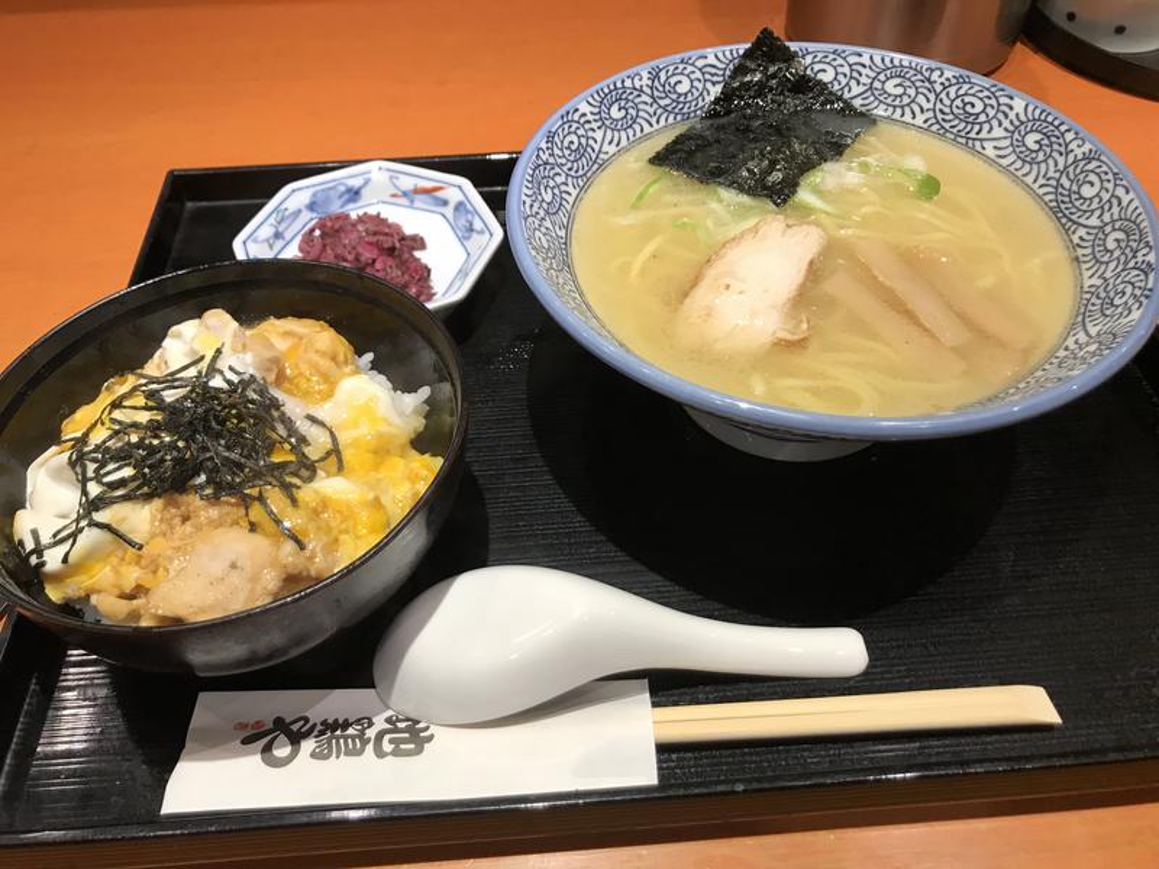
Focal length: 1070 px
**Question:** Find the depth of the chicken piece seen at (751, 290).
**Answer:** Looks like 37.6 cm.

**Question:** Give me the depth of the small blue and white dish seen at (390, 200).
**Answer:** Its depth is about 48.5 cm.

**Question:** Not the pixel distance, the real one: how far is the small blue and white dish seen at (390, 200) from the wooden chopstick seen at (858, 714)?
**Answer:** Roughly 30.6 cm.

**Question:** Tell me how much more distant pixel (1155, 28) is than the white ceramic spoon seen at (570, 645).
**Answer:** Estimated 25.9 cm.

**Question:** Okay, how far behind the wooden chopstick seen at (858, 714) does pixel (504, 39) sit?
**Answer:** Estimated 32.5 cm.

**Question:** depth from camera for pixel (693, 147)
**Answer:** It's 43.5 cm away.

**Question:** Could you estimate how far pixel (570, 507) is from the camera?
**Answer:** Pixel (570, 507) sits about 36.5 cm away.

